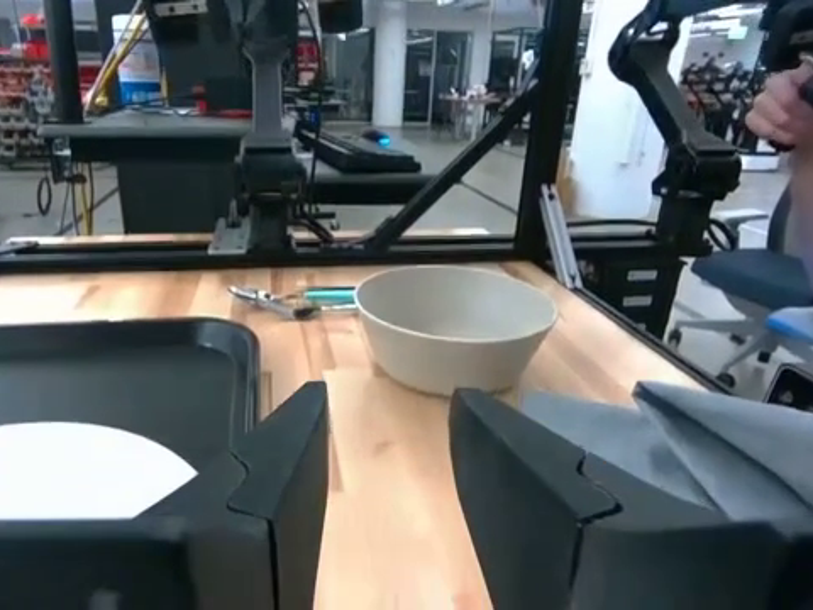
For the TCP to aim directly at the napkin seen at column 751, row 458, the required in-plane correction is 22 cm right and 13 cm down.
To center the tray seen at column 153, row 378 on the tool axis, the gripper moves 17 cm left and 15 cm down.
